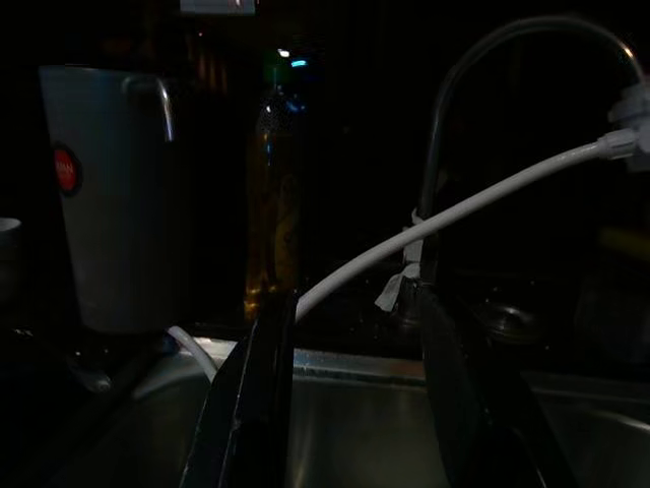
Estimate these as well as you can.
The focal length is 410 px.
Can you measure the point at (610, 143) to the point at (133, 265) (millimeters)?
about 392 mm
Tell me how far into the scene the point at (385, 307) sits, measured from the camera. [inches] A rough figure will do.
about 16 in
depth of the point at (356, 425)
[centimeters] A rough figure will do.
about 40 cm
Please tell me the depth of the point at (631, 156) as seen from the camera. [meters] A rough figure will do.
about 0.28 m
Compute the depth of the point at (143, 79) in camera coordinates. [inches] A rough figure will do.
about 13 in
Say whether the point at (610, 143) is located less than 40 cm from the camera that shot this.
yes
